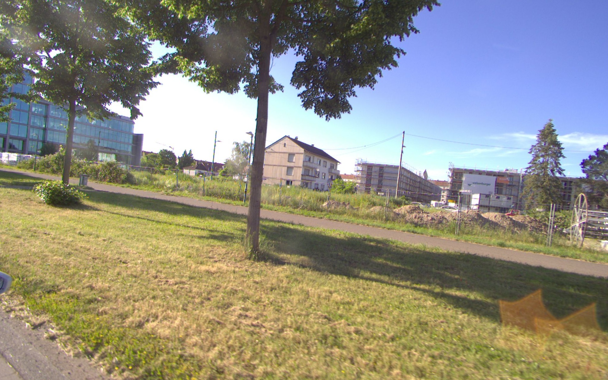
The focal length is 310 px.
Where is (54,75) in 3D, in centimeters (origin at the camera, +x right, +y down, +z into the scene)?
(-971, -457, 1209)

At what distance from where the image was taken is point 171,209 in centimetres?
1439

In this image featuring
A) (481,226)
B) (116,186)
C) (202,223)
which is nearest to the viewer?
(202,223)

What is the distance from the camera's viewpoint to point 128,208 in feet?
44.4

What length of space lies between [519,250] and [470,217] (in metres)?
5.80

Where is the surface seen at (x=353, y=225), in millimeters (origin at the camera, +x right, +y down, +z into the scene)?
(2418, 1279, 15593)

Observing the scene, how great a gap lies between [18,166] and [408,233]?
2313 inches

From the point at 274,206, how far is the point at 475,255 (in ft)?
43.7

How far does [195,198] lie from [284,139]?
46.9 metres

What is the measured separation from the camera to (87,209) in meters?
12.2

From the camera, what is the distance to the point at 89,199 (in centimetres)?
1526

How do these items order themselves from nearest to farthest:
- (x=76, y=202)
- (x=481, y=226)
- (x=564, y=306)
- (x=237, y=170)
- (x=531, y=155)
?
1. (x=564, y=306)
2. (x=76, y=202)
3. (x=481, y=226)
4. (x=531, y=155)
5. (x=237, y=170)

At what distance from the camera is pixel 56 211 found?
1069 cm

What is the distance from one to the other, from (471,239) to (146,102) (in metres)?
14.5

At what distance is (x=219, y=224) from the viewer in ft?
37.6

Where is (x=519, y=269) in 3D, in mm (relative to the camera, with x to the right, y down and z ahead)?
(5526, 1762, 8076)

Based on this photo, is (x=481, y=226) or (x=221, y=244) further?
(x=481, y=226)

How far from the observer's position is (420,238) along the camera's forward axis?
12895 millimetres

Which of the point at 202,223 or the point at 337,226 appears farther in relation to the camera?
the point at 337,226

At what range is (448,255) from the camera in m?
9.24

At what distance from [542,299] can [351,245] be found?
465 cm

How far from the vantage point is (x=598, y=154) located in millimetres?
56466

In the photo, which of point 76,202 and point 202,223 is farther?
point 76,202
